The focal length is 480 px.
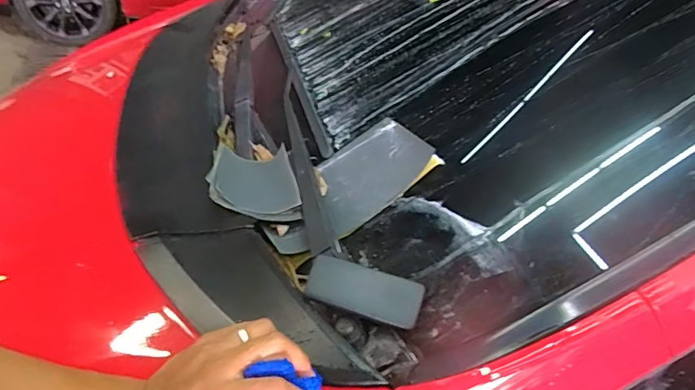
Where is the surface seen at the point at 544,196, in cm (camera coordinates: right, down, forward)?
(20.6, 0.1, 50.4)

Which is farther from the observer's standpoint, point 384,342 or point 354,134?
point 354,134

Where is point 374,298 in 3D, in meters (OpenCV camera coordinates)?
(0.026, 0.098, 0.454)

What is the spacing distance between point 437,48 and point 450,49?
0.075 feet

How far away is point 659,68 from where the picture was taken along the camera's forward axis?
0.569m

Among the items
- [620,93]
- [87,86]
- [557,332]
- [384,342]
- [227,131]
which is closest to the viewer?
[557,332]

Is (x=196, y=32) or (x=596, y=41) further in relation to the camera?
(x=196, y=32)

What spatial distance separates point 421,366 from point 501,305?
94 mm

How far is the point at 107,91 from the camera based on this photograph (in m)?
1.639

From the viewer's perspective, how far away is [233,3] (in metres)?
1.346

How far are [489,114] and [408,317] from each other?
304 mm

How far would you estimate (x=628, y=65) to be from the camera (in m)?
0.588

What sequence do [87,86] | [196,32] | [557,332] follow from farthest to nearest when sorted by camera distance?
[87,86] → [196,32] → [557,332]

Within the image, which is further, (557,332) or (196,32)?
(196,32)

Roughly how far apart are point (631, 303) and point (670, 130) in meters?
0.228

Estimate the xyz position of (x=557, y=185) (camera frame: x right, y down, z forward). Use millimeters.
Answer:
(220, -10, 503)

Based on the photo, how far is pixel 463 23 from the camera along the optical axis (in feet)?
2.591

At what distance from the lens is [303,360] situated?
375 mm

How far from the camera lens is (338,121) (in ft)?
2.404

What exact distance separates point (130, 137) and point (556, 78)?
608mm

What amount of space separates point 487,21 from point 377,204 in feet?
1.285

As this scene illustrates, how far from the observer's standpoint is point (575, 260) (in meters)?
0.445

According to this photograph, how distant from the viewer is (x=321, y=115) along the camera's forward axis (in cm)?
77.0
